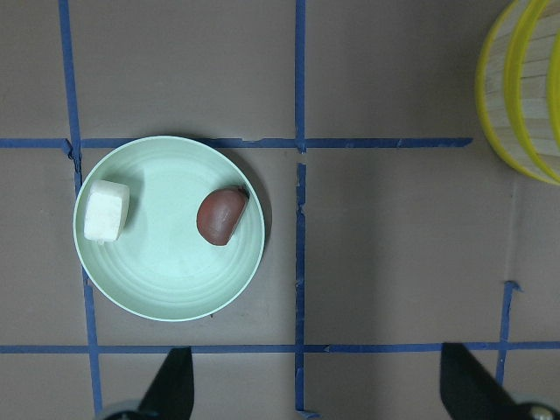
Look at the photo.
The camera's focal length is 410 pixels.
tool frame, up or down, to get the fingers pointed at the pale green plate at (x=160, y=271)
The gripper should go down.
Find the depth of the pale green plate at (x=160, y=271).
That's 45 centimetres.
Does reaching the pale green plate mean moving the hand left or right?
My answer: left.
